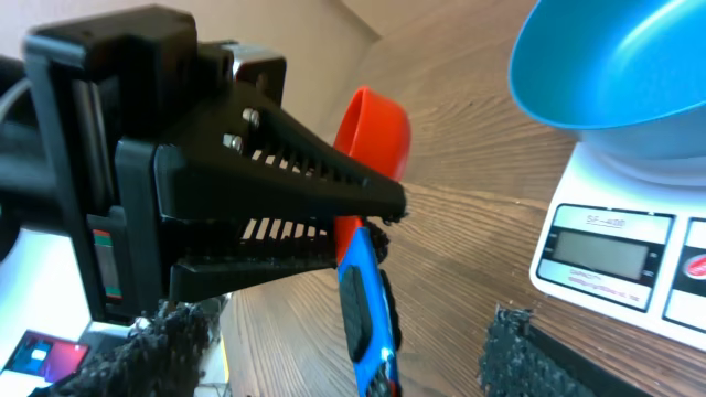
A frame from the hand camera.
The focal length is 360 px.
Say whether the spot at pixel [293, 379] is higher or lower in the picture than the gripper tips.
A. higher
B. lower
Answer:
B
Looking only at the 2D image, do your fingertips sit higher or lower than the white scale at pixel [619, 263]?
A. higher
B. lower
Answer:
B
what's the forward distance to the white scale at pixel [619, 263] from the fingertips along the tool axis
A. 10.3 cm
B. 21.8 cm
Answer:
A
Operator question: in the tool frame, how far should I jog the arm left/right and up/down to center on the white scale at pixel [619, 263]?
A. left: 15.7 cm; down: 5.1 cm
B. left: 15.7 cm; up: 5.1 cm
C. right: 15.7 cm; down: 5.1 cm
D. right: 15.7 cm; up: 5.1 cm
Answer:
C
